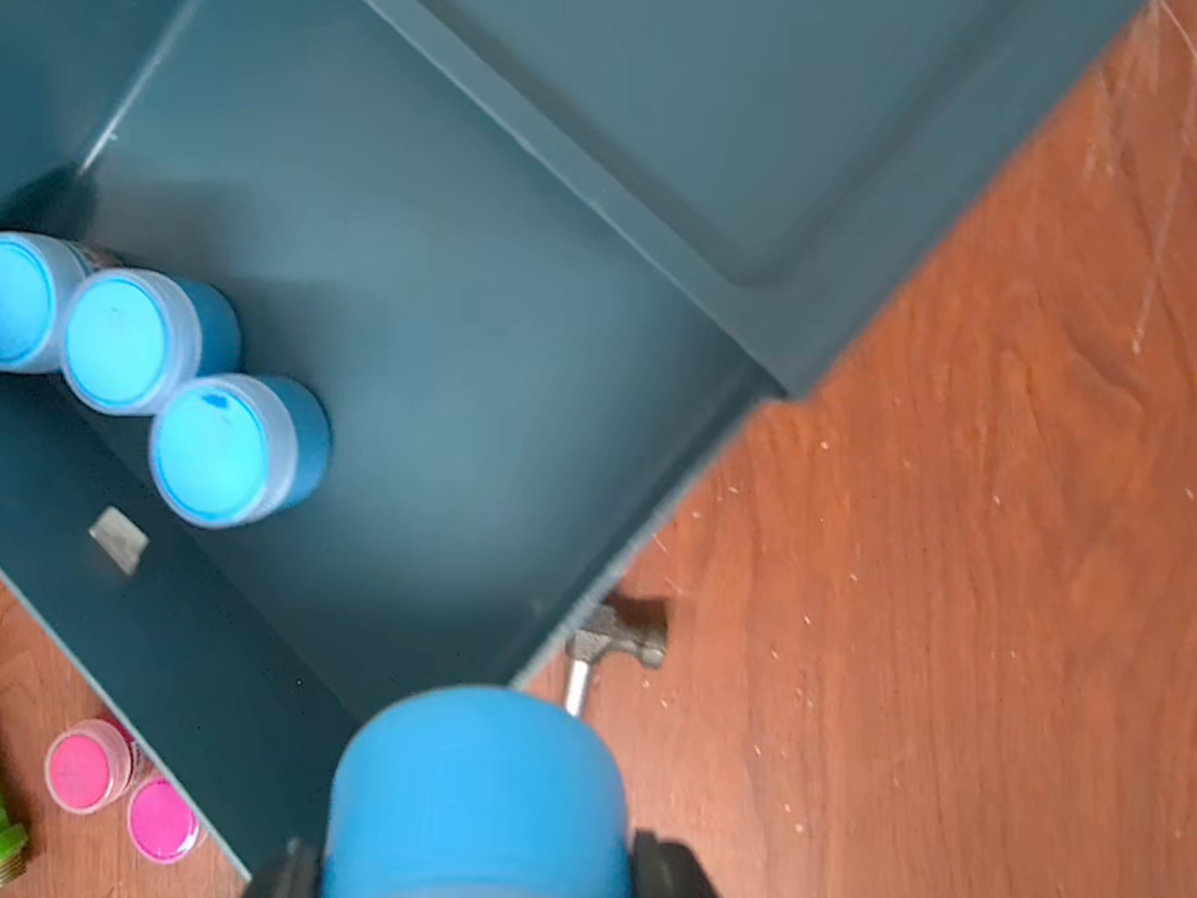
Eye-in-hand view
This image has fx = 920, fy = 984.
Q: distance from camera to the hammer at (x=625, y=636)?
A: 0.352 m
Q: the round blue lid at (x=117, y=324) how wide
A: 0.026 m
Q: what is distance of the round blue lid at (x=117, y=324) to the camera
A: 0.222 m
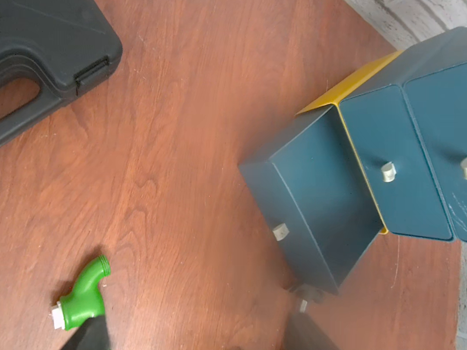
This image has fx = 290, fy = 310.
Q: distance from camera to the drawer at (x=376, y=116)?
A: 0.326 m
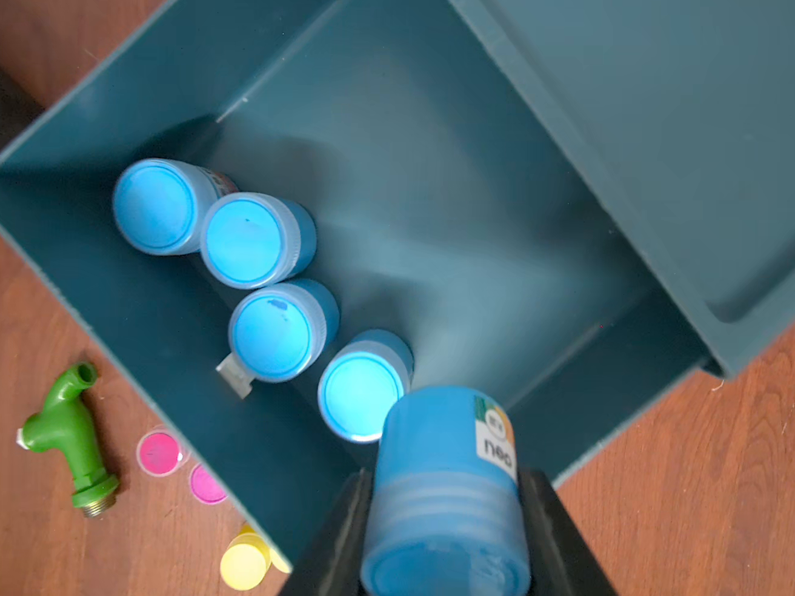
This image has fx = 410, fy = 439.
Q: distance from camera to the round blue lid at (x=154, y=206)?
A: 0.175 m
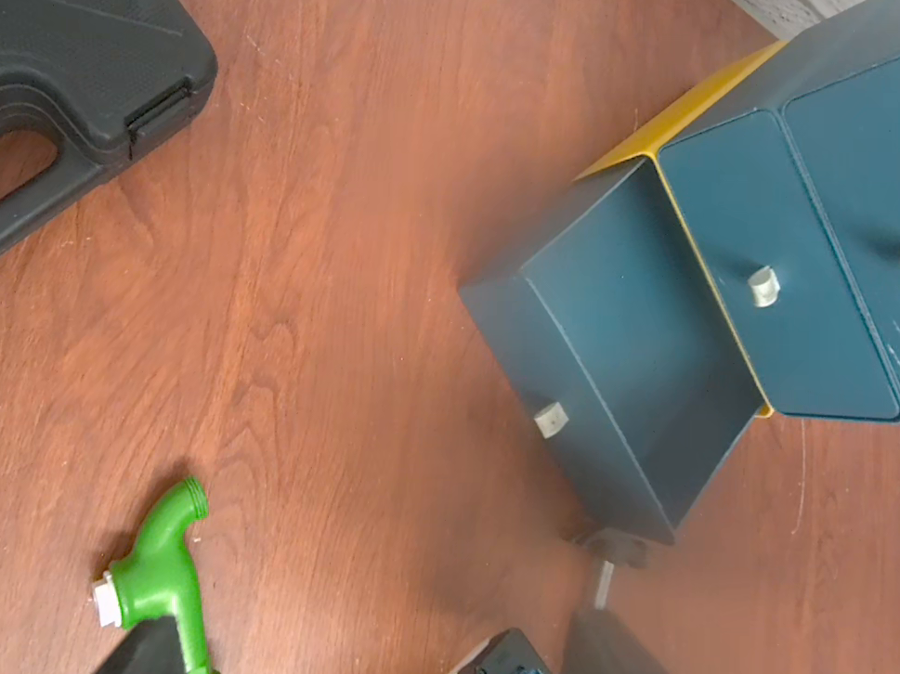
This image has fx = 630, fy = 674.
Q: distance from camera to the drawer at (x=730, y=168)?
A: 0.347 m
